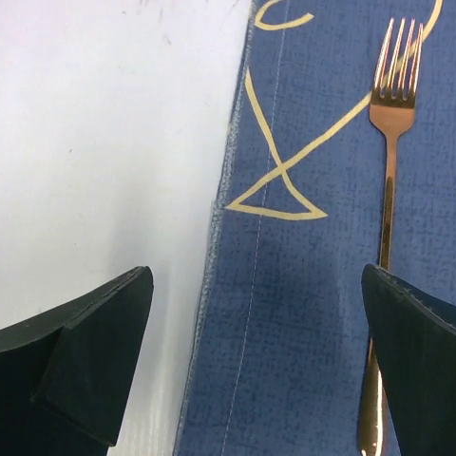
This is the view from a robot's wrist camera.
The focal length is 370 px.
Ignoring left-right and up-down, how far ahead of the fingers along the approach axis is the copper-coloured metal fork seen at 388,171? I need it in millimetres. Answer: About 64 mm
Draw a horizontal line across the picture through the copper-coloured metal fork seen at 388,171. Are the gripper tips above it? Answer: No
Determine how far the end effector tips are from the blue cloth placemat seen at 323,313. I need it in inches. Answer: About 1.8 in
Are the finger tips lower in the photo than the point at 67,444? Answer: No
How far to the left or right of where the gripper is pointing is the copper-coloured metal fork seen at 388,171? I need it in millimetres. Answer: Right 68 mm
